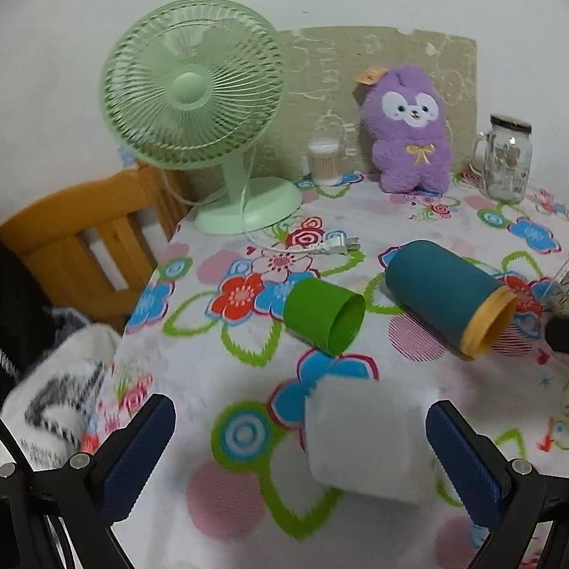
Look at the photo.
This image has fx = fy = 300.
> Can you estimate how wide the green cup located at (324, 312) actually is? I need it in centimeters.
Something like 4.8 cm.
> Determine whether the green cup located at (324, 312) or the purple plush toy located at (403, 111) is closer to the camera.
The green cup is in front.
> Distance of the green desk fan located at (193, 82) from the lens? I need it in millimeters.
Roughly 226 mm from the viewpoint.
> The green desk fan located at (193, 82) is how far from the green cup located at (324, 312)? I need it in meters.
About 0.264 m, straight-line.
